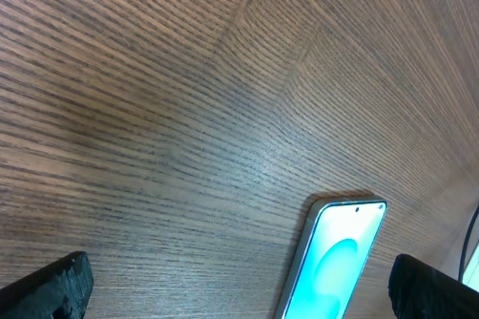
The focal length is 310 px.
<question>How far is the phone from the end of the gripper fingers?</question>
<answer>0.107 metres</answer>
